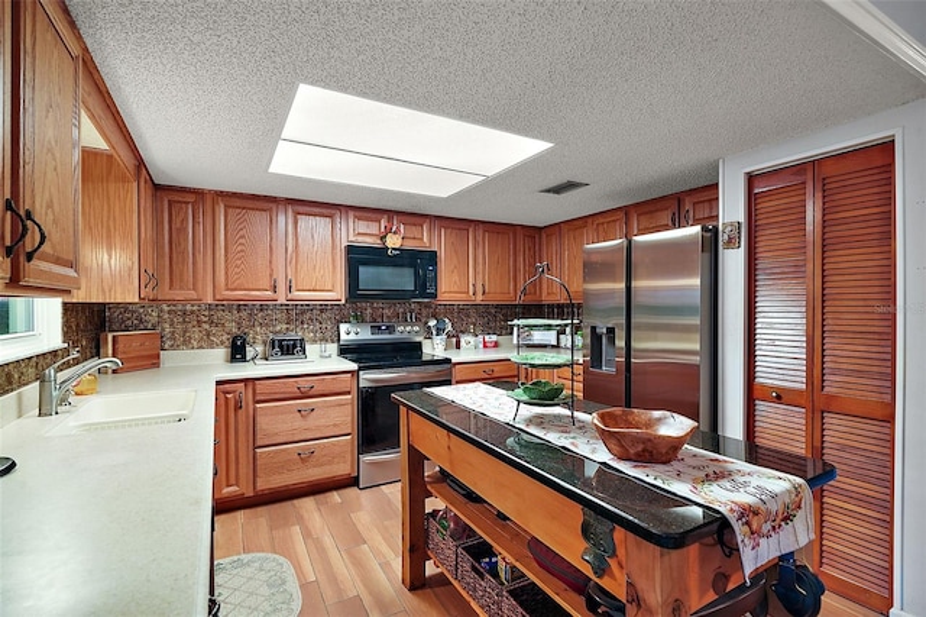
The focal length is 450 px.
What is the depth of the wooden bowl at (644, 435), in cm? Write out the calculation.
Edge pixels: (591, 419), (698, 425)
Physical span: about 28.1 cm
Span in pixels = sqrt((698 - 591)^2 + (425 - 419)^2) = 107 px
Distance from the camera = focal length * physical span / span in pixels = 450 * 28.1 / 107 = 118.2 cm
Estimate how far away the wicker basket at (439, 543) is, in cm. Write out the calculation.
Edge pixels: (428, 512), (457, 577)
Physical span: about 31.1 cm
Span in pixels = sqrt((457 - 428)^2 + (577 - 512)^2) = 71 px
Distance from the camera = focal length * physical span / span in pixels = 450 * 31.1 / 71 = 197.1 cm
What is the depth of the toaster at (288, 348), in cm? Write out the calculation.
Edge pixels: (266, 347), (306, 345)
Physical span: about 29.6 cm
Span in pixels = sqrt((306 - 266)^2 + (347 - 345)^2) = 40 px
Distance from the camera = focal length * physical span / span in pixels = 450 * 29.6 / 40 = 333.0 cm
